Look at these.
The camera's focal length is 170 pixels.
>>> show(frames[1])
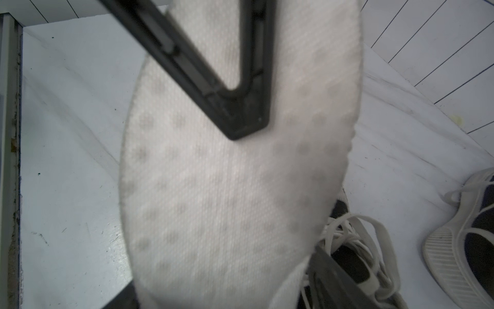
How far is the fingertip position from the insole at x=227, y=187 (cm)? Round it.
Distance is 5 centimeters.
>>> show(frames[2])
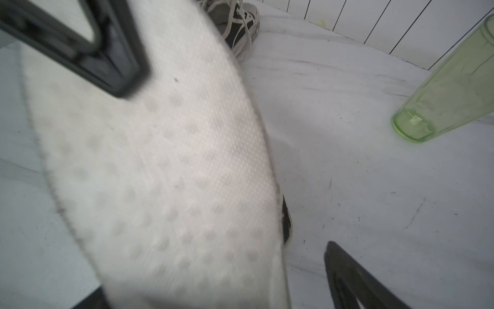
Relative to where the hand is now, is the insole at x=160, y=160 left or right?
Confirmed: left.
